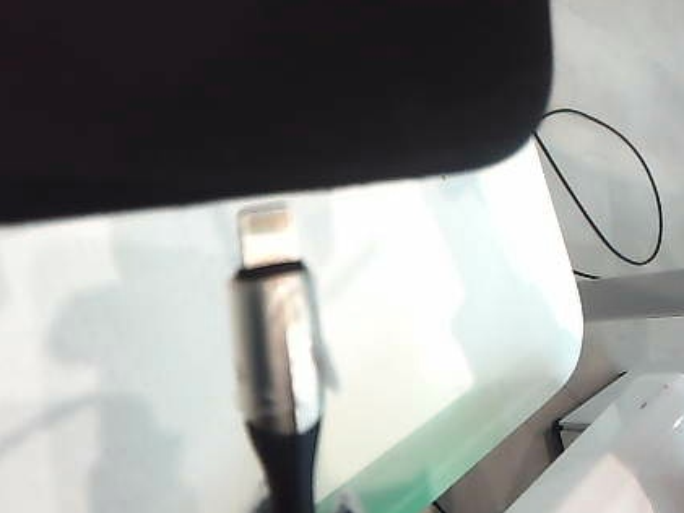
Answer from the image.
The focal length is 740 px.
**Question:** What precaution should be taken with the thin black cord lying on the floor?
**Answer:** Avoid snagging or stepping on it

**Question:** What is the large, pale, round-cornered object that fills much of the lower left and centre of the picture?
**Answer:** It appears to be a glossy white tabletop.

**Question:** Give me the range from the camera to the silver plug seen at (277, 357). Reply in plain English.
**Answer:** Seen from the camera, the silver plug seen at (277, 357) lies at a depth of 8.7 cm.

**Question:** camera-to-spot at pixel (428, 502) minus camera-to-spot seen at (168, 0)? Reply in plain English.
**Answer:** Behind the spot seen at (168, 0), at a greater camera distance, sits the spot at pixel (428, 502), by 27.5 cm.

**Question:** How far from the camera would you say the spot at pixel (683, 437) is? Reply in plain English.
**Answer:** The spot at pixel (683, 437) is at a depth of 36.3 cm.

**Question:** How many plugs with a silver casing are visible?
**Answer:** One

